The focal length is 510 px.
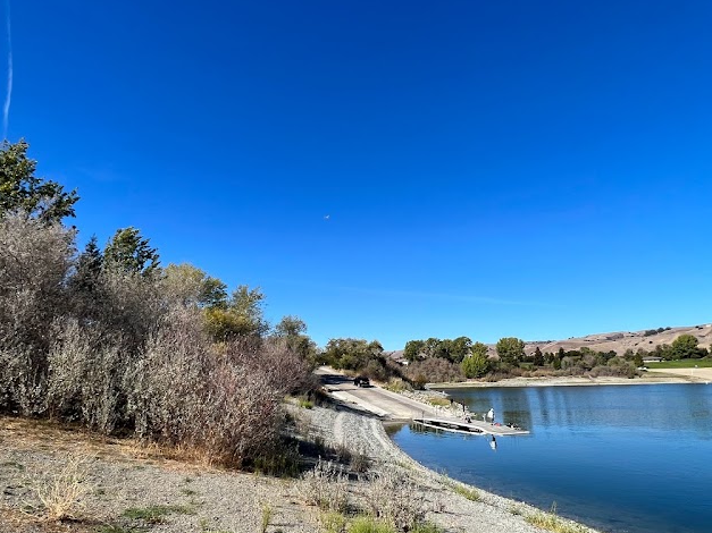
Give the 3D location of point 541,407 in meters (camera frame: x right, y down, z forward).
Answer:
(20.61, 15.79, 56.68)

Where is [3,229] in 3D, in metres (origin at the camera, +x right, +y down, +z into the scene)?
(-9.31, -0.96, 13.71)

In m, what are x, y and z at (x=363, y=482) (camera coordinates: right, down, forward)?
(0.20, 5.29, 12.48)

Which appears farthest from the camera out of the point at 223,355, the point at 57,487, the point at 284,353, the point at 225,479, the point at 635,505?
the point at 284,353

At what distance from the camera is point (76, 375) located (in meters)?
11.7

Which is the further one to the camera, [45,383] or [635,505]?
[635,505]

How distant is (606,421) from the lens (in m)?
42.9

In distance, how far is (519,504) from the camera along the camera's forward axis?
15.2 metres

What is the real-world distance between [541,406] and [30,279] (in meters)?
55.9

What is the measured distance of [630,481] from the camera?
69.6ft

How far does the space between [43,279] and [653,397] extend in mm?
71291

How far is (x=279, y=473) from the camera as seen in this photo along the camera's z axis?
1149cm

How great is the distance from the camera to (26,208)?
55.1ft

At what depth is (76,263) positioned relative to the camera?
1533cm

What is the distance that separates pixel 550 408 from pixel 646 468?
32.9m

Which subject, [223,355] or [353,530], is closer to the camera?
[353,530]

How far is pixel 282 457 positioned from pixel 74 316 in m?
6.77

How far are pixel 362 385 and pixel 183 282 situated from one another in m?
40.7

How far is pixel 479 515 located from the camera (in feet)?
37.6

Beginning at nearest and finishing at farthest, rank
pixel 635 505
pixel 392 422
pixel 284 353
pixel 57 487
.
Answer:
pixel 57 487
pixel 635 505
pixel 284 353
pixel 392 422

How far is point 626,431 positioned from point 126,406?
3590 cm

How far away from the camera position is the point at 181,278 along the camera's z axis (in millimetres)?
36378

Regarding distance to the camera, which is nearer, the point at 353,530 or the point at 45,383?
the point at 353,530
